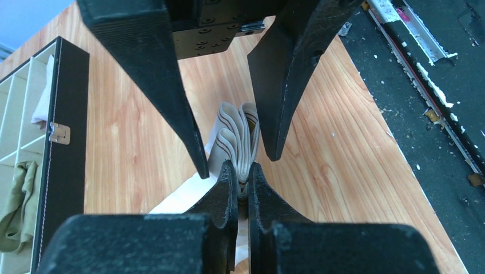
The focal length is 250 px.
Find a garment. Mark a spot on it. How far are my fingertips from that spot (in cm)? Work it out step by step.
Where the fingertips would meet: at (244, 168), depth: about 14.9 cm
Garment: at (17, 222), depth: about 28.4 cm
Ahead = object depth - fingertip depth = 28.4 - 14.9 = 13.5 cm
Right of the fingertips: about -26.5 cm
Down from the fingertips: about 7.9 cm
Distance = sqrt(ahead^2 + right^2 + down^2) = sqrt(13.5^2 + (-26.5)^2 + 7.9^2) = 30.8 cm
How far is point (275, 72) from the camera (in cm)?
13.2
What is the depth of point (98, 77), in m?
0.387
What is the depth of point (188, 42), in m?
0.131
